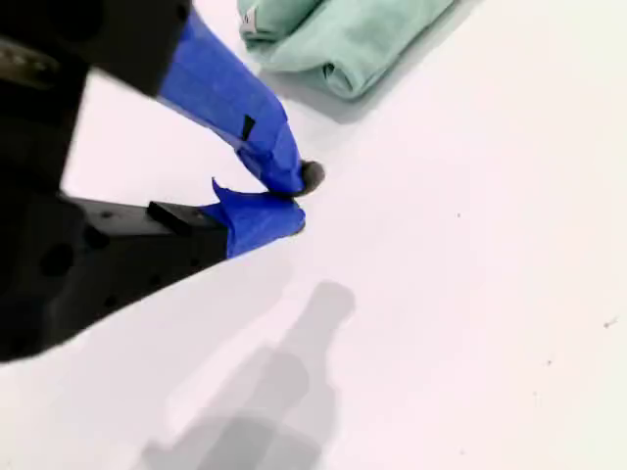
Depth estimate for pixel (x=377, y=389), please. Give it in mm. about 142mm
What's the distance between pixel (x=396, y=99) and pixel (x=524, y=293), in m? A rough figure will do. about 0.12m
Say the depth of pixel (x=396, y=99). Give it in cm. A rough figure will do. about 21cm
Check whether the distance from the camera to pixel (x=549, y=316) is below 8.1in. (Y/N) Y
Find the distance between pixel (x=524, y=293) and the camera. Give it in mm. about 143mm
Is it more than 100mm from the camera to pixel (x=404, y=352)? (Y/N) Y
